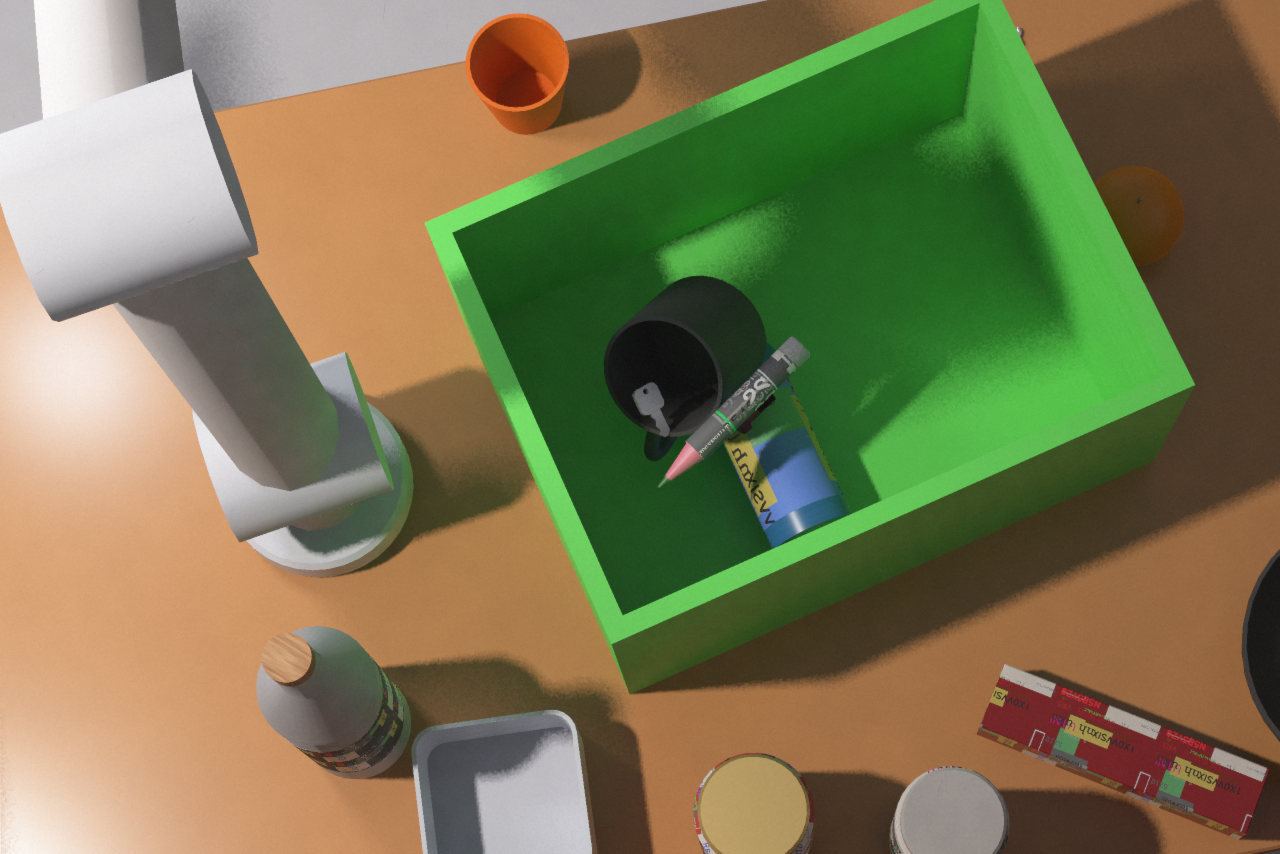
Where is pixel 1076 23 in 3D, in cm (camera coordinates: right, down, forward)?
(31.5, -29.2, 218.6)

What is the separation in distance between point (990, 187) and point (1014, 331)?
10.7 centimetres

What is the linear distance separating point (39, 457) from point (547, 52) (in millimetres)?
462

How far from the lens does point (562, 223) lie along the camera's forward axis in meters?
2.021

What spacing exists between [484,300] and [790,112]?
0.855 feet

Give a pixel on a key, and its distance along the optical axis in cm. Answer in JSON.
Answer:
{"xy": [651, 405], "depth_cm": 200.9}

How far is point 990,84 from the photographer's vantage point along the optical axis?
2.035 m

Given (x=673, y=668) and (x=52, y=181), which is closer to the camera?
(x=52, y=181)

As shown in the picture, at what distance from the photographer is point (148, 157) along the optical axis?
1475mm

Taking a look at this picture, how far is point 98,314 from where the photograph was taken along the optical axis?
7.123 ft

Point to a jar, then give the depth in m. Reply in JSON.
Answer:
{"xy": [754, 808], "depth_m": 1.941}

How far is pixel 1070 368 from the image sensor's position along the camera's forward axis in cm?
212.5

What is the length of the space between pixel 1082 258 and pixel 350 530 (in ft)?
1.750

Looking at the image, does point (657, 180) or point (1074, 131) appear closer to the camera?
point (657, 180)

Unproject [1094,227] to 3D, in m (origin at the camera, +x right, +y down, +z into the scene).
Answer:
(0.289, -0.127, 1.922)

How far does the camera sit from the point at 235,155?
7.197ft

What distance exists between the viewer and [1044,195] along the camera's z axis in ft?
6.625

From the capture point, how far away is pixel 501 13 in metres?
2.892

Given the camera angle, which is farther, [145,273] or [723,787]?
[723,787]
